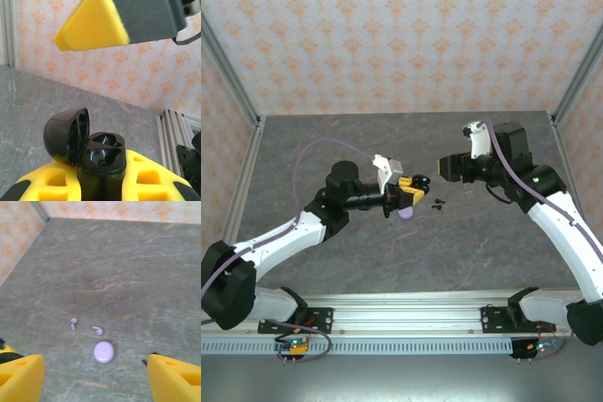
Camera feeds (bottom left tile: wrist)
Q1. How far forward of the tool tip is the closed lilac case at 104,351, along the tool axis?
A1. 21.8 centimetres

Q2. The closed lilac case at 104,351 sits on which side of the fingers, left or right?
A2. right

